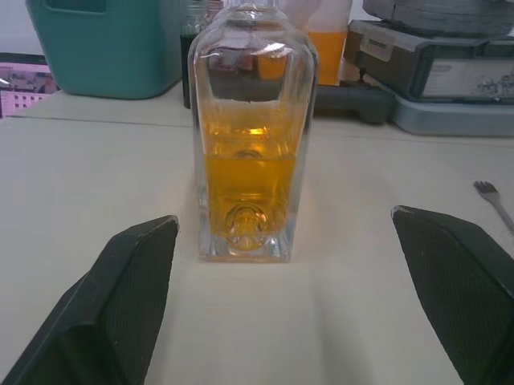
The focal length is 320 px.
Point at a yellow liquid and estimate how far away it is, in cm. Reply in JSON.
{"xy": [329, 43], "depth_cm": 45.7}
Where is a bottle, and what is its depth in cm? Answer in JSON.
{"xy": [254, 64], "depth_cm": 13.5}
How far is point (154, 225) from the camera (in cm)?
8.6
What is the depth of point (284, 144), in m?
0.154
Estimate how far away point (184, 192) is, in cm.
23.2
